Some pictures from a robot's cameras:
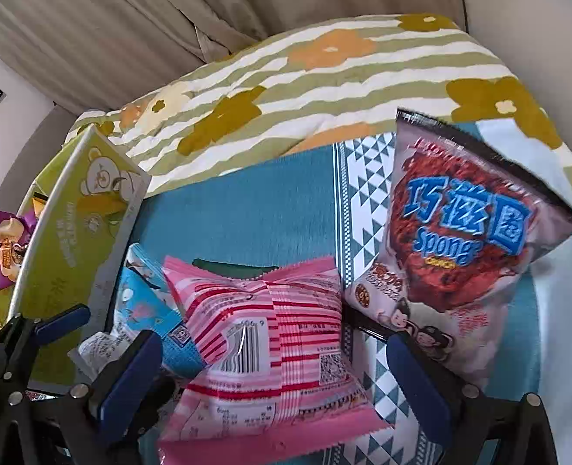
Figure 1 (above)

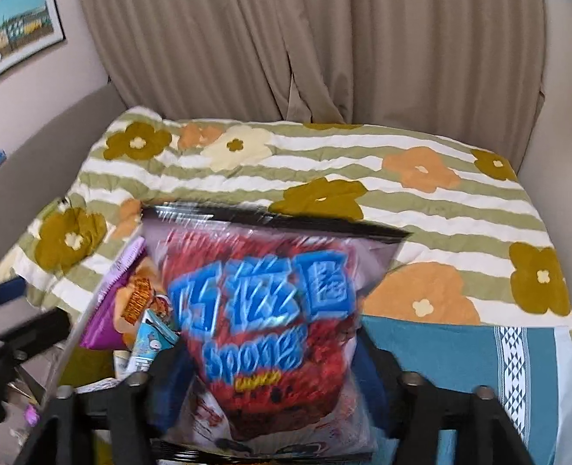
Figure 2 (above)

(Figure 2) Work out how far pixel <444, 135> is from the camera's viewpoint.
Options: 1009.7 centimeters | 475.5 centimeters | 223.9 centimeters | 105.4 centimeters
105.4 centimeters
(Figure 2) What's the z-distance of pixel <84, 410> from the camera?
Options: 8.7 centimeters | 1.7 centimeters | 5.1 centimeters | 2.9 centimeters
5.1 centimeters
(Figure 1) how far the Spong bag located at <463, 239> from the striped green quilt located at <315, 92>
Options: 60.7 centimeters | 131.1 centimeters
60.7 centimeters
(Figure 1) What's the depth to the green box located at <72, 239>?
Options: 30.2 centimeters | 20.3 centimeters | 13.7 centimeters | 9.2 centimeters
20.3 centimeters
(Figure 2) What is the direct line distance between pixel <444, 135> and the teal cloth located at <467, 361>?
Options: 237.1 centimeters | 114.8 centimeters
114.8 centimeters
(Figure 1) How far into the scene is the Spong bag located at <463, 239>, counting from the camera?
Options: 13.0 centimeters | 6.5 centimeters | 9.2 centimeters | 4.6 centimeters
9.2 centimeters
